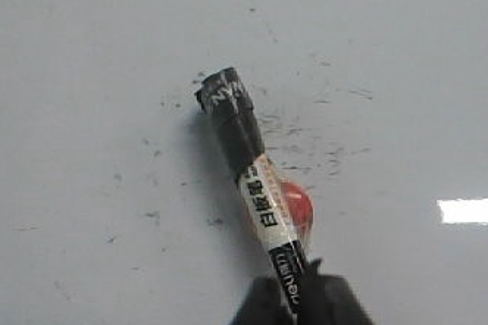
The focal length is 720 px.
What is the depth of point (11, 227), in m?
0.325
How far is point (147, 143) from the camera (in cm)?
33.1
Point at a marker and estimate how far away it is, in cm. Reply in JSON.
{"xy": [224, 100], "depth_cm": 30.6}
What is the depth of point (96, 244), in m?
0.324
